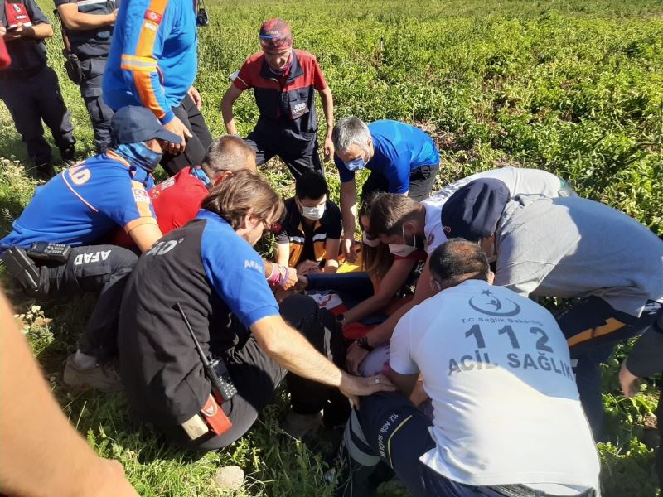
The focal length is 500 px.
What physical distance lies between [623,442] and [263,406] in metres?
2.00

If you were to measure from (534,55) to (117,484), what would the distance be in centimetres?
1154

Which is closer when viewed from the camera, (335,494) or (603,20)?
(335,494)

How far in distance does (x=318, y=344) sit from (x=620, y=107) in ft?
21.6

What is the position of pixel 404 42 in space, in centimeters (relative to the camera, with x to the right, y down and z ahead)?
(176, -500, 1209)

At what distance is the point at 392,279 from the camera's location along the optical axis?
3365 mm

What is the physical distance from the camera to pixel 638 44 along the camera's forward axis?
1059 cm

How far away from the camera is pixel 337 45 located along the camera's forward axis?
41.2 ft

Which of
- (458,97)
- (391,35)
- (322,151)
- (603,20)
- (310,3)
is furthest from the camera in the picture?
(310,3)

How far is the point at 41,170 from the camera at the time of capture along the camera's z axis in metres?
5.49

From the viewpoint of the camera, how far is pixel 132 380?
2.35 meters

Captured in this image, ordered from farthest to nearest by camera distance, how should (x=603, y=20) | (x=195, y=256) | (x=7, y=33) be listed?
(x=603, y=20) > (x=7, y=33) > (x=195, y=256)

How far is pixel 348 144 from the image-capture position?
12.5 ft

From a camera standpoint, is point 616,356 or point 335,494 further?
point 616,356

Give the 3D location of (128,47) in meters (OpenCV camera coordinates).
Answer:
(-1.37, -1.35, 3.35)

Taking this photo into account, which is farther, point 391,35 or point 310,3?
point 310,3

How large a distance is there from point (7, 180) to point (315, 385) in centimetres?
424

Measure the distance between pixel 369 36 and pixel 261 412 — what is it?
1220 centimetres

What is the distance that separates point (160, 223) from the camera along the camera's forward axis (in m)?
3.38

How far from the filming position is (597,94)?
738 centimetres

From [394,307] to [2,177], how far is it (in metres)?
4.30

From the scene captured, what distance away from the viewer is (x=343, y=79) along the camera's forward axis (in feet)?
31.3

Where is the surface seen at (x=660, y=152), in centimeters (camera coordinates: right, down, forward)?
(387, -113, 586)
